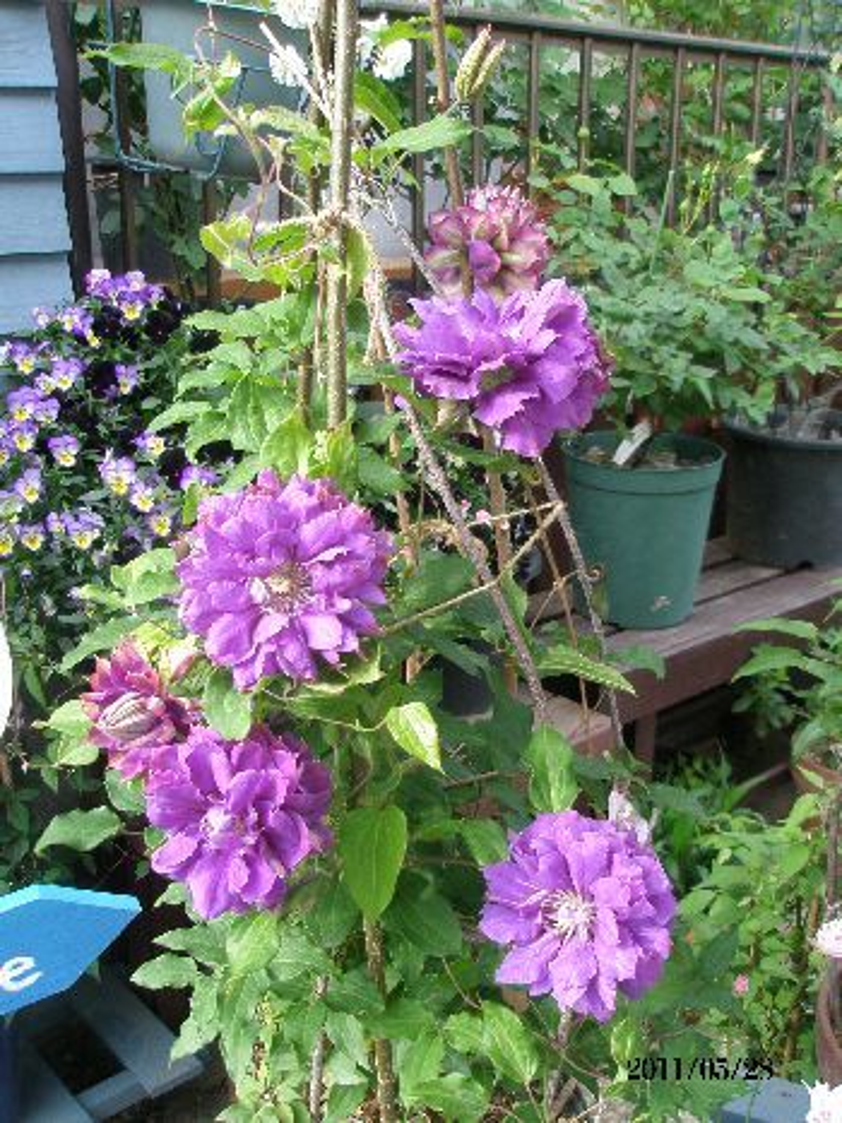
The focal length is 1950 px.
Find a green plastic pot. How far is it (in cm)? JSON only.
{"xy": [645, 525], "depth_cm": 267.3}
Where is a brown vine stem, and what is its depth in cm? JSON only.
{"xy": [455, 513], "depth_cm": 134.2}
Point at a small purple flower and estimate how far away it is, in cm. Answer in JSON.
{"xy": [282, 578], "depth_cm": 116.3}
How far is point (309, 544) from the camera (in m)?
1.167
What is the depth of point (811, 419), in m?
3.110
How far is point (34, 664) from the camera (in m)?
1.960
